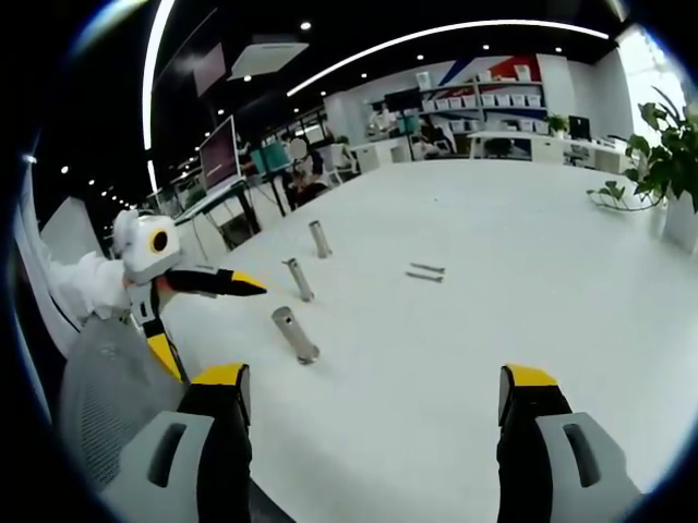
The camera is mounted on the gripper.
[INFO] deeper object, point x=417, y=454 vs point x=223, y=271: Point x=223, y=271.
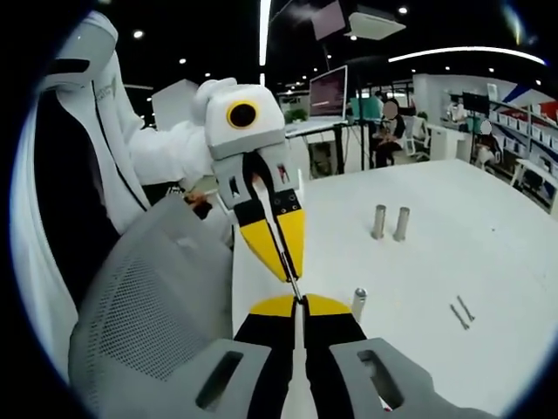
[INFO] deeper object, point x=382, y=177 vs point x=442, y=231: Point x=382, y=177.
